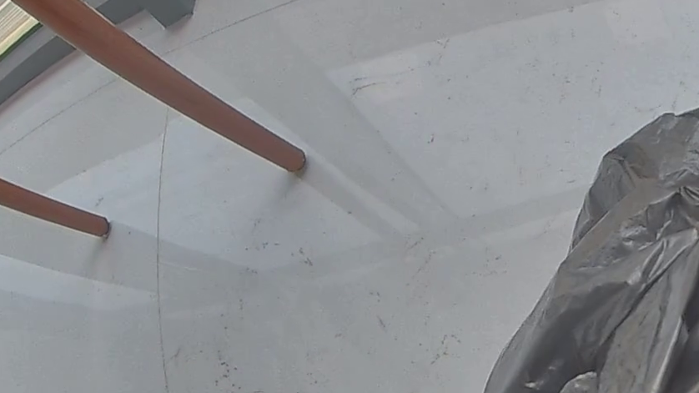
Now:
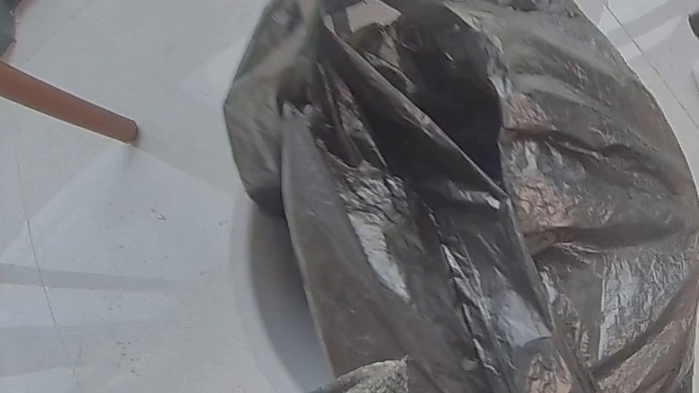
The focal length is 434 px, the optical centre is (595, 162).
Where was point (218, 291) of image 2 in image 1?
[342, 363]
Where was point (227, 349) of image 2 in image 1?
out of view
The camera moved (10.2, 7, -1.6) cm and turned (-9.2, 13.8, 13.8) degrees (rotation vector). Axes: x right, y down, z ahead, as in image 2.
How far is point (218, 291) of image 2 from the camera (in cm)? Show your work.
Match in image 1: (342, 363)
Lens distortion: too large to triangulate
Depth ≈ 33.7 cm
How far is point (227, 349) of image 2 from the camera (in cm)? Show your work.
Match in image 1: out of view, so can't triangulate
Depth ≈ 32.7 cm
